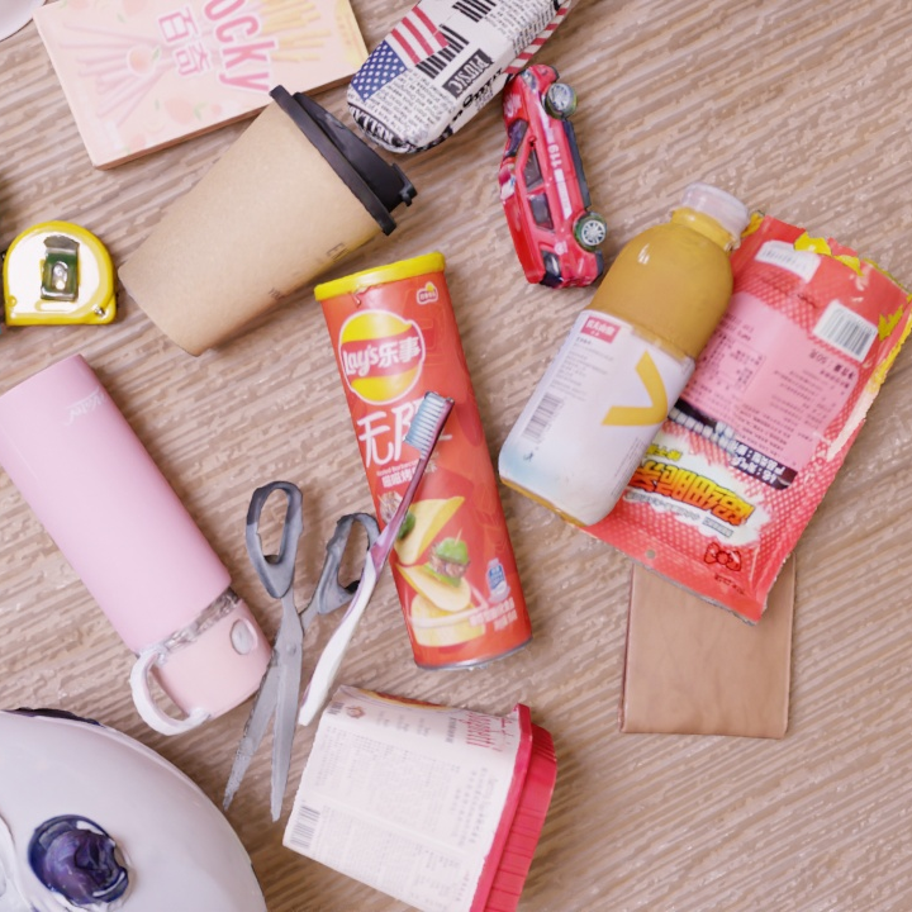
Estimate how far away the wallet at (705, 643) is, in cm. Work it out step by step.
Edges: (785, 563), (785, 734)
Physical span across the line of sight: about 10.1 cm
Span in pixels = 734 - 563 = 171 px
Focal length: about 1160 px
Distance = focal length * physical span / span in pixels = 1160 * 10.1 / 171 = 68.5 cm
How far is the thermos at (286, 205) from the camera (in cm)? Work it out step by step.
Edges: (352, 131), (170, 340)
Physical span across the line of sight: about 14.3 cm
Span in pixels = sqrt((352 - 170)^2 + (340 - 131)^2) = 277 px
Distance = focal length * physical span / span in pixels = 1160 * 14.3 / 277 = 59.9 cm
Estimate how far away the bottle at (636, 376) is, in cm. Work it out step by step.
Edges: (725, 191), (543, 504)
Physical span across the line of sight: about 19.3 cm
Span in pixels = sqrt((725 - 543)^2 + (504 - 191)^2) = 362 px
Distance = focal length * physical span / span in pixels = 1160 * 19.3 / 362 = 61.8 cm
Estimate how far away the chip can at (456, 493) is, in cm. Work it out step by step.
Edges: (377, 266), (480, 662)
Physical span across the line of sight: about 22.1 cm
Span in pixels = sqrt((480 - 377)^2 + (662 - 266)^2) = 409 px
Distance = focal length * physical span / span in pixels = 1160 * 22.1 / 409 = 62.7 cm
